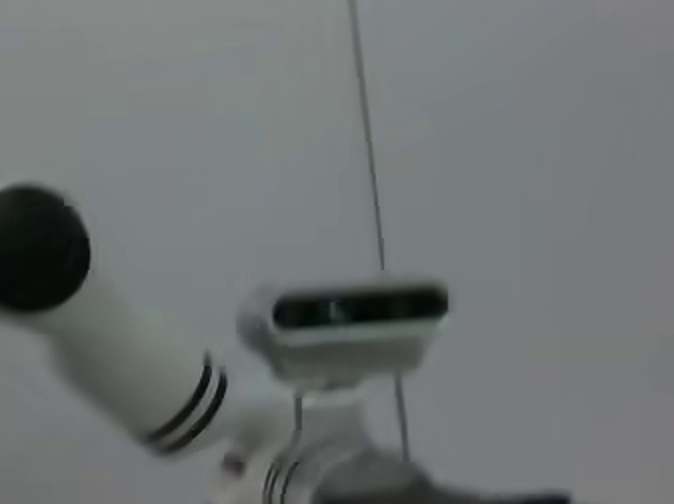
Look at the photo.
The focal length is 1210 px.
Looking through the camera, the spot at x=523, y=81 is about 0.922 m away.
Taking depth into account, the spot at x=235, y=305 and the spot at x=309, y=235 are 0.075 m apart.
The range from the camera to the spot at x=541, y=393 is 0.915 m.
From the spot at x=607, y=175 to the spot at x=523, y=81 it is 0.095 m.
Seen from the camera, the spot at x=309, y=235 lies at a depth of 0.893 m.
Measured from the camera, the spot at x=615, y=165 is 0.930 m away.
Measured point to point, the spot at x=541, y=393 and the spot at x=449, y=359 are 0.073 m apart.
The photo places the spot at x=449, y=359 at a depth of 0.906 m.
